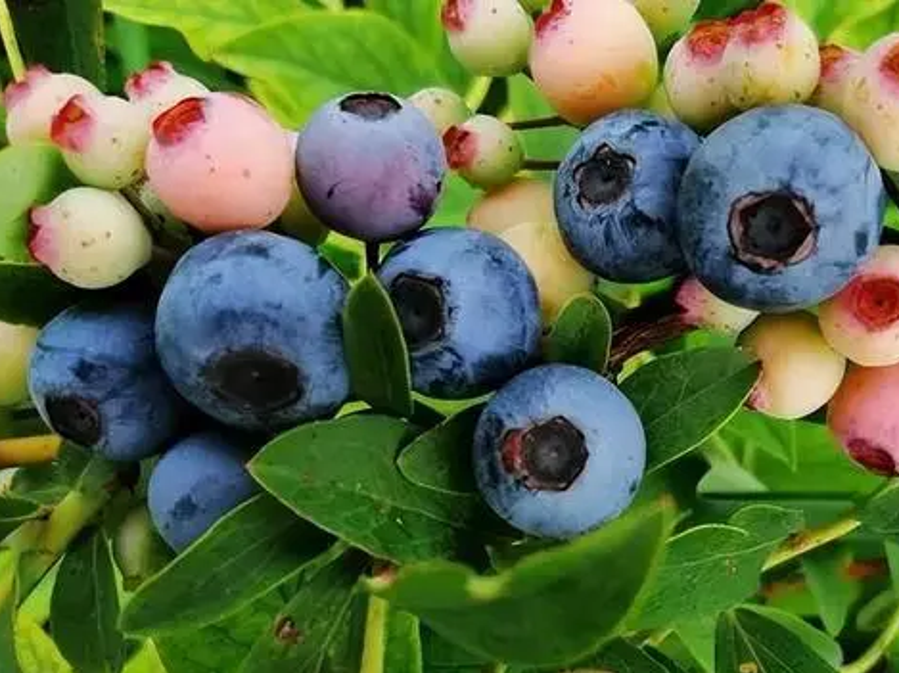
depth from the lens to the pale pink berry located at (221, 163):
165 mm
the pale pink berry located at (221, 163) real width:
12 mm
